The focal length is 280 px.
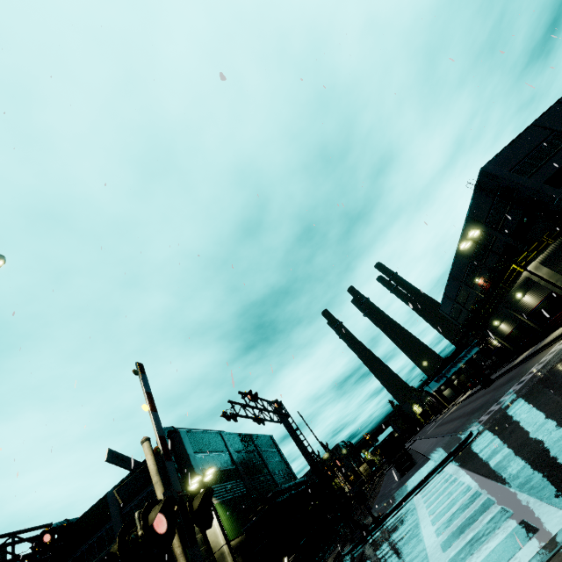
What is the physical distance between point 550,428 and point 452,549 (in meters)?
4.72

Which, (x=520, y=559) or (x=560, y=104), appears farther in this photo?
(x=560, y=104)

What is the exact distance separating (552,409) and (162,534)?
12552 mm

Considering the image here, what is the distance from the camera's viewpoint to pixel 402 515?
1430 cm

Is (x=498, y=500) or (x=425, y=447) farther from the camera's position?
(x=425, y=447)

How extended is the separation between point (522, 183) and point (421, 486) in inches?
1168

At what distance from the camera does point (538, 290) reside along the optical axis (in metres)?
25.5

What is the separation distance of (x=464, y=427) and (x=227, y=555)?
70.3 ft

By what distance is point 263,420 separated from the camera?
18.7m

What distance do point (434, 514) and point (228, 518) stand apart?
2156cm

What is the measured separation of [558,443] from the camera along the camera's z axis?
7.27 meters

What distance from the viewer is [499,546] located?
18.1 feet

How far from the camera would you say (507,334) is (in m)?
34.4

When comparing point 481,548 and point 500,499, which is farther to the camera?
point 500,499

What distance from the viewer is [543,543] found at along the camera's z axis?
463 centimetres

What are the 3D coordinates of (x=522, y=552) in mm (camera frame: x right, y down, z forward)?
(4165, 4696, 4855)

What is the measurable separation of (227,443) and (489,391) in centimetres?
3112

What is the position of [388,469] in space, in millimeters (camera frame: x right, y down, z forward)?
(22801, 39925, 59562)

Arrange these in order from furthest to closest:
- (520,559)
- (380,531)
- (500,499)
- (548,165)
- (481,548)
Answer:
(548,165)
(380,531)
(500,499)
(481,548)
(520,559)

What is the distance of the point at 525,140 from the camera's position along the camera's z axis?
30859 millimetres

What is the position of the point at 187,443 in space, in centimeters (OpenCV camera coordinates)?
(-909, 1575, 2731)

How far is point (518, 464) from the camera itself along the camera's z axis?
8125 mm

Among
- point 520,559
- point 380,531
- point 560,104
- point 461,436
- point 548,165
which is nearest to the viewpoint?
point 520,559
